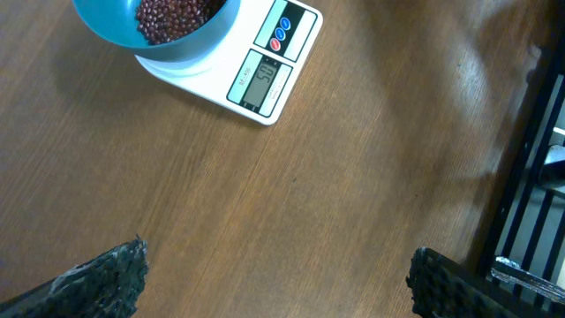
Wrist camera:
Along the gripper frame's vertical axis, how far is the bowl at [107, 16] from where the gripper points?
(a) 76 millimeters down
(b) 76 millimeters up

b

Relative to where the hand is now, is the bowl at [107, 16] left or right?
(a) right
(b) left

b

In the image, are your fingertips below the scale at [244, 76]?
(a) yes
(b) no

a

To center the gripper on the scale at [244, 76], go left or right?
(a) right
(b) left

b

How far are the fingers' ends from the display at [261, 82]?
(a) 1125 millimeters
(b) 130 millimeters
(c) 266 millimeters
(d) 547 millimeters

c

